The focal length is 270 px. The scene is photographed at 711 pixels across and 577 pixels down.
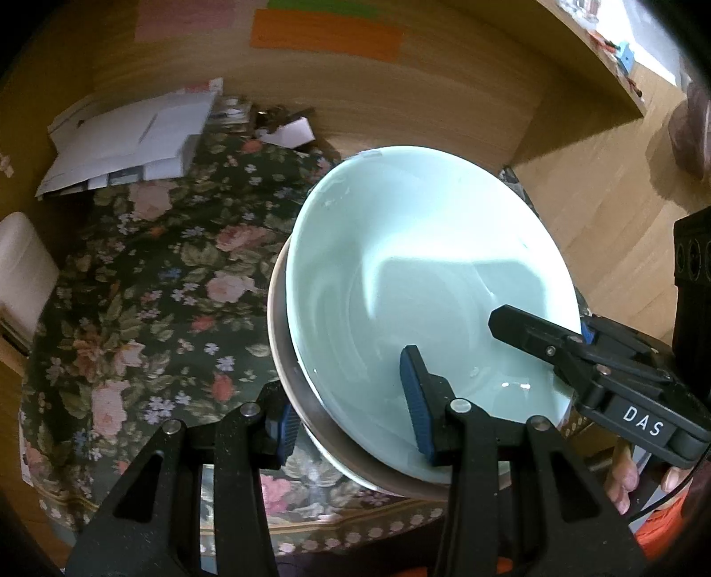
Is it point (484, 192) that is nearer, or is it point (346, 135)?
point (484, 192)

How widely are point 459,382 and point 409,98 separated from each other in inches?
16.26

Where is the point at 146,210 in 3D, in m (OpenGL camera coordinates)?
(-0.232, 0.085, -0.229)

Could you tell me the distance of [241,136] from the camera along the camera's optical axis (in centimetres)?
25.1

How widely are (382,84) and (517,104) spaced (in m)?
0.273

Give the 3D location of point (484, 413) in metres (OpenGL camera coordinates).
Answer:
(0.039, -0.038, -0.068)

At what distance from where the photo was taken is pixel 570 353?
0.287 feet

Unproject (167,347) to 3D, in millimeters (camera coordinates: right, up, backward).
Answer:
(-163, -53, -191)

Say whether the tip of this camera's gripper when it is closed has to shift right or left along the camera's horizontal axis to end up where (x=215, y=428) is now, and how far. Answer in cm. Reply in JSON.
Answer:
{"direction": "left", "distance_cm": 4.3}

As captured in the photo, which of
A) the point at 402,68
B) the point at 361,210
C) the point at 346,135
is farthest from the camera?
the point at 346,135

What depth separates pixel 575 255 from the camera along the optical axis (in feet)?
1.170

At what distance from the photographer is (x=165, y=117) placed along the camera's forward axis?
186 millimetres

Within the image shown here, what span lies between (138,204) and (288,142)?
199 millimetres

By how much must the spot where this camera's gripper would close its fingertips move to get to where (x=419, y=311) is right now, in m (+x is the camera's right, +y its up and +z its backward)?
(0.034, 0.022, -0.007)

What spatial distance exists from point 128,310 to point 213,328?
0.335ft

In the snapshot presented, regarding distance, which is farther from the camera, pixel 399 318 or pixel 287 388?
pixel 399 318

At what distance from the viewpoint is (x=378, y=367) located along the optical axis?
0.383 feet

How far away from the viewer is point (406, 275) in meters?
0.141

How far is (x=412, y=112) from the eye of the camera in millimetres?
371

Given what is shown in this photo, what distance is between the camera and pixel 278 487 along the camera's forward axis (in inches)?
5.98

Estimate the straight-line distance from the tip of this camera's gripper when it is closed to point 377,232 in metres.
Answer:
0.063

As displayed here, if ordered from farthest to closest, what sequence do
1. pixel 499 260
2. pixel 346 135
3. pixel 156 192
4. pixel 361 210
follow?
pixel 346 135 > pixel 156 192 > pixel 499 260 > pixel 361 210

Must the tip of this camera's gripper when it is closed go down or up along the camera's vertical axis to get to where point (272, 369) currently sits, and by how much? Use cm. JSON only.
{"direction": "down", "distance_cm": 3.2}

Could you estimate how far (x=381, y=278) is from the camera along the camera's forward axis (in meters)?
0.136

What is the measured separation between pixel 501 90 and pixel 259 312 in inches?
20.43

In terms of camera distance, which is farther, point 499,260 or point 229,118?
point 229,118

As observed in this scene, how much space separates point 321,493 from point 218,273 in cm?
22.4
